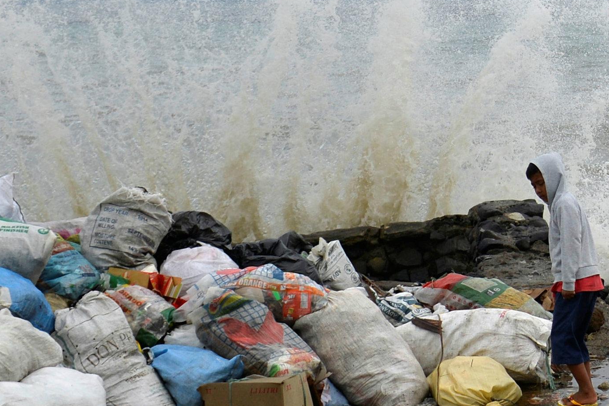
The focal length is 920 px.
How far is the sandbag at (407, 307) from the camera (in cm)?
576.2
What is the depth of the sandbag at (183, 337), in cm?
493.8
